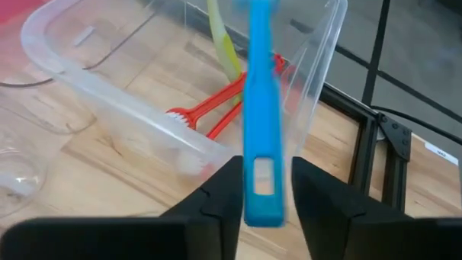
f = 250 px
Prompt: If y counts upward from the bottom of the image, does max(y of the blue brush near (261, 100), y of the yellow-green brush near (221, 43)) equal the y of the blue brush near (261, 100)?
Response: No.

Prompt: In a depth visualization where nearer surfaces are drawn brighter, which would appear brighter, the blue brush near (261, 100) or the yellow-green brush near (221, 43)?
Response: The blue brush.

